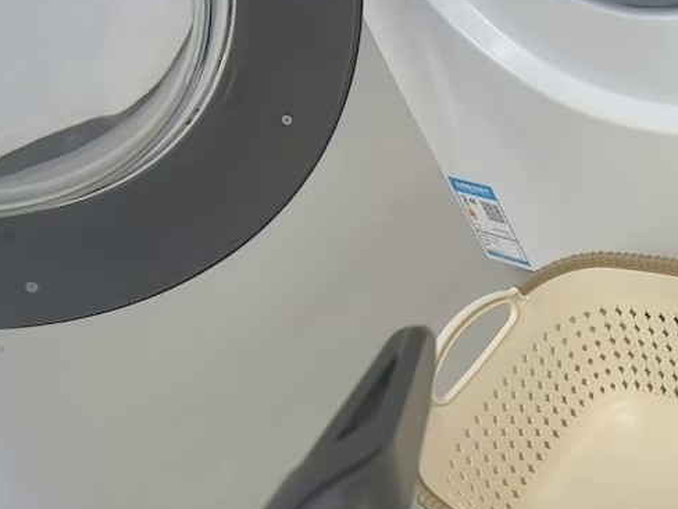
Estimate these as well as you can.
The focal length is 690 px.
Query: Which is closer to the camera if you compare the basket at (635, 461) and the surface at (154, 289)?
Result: The basket at (635, 461).
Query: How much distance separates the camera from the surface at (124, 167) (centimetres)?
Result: Around 48.4 cm.
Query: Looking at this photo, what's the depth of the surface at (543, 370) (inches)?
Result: Around 18.7 in.
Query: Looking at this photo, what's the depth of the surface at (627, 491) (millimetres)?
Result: Around 447 mm.
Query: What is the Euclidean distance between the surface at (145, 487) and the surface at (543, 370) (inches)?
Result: Around 17.6 in.
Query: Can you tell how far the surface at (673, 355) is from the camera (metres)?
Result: Around 0.442 m.
